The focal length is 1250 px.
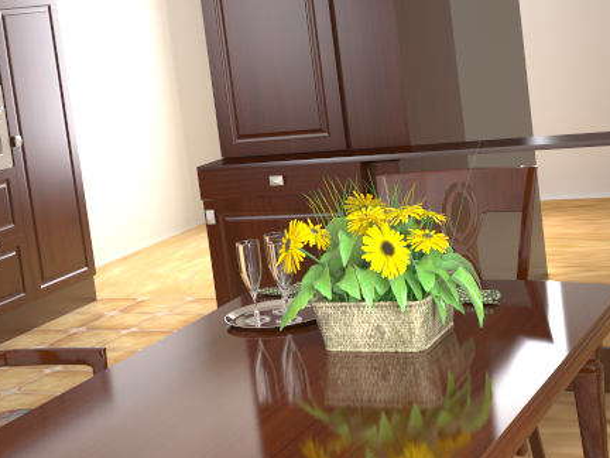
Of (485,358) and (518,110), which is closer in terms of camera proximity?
(485,358)

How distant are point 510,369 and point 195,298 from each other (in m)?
4.22

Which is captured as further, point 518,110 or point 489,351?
point 518,110

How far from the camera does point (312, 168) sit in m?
4.25

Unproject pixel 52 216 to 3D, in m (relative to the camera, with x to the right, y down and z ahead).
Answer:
(-1.20, -0.06, 5.87)

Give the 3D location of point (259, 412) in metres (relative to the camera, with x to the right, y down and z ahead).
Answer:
(-0.07, 0.26, 1.78)

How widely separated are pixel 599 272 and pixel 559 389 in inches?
153

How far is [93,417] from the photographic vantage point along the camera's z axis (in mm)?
1835

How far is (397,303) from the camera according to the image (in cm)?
196

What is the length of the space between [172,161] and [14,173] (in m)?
2.37

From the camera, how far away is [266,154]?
4498mm

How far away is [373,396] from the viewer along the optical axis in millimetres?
1791

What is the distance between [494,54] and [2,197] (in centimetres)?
225

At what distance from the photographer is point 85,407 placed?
1.89 m

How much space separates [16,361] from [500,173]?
1.07m

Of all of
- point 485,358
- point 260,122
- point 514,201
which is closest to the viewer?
point 485,358

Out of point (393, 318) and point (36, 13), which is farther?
point (36, 13)

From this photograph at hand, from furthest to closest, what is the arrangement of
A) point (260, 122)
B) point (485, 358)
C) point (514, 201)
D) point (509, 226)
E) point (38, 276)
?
point (38, 276) > point (509, 226) > point (260, 122) > point (514, 201) > point (485, 358)

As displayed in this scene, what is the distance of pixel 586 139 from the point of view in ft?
12.7

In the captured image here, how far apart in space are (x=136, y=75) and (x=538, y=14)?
2425 millimetres

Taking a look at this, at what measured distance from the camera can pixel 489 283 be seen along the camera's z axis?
238cm

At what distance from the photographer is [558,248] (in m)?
6.20

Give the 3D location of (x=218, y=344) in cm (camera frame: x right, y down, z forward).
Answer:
(-15, 20, 217)
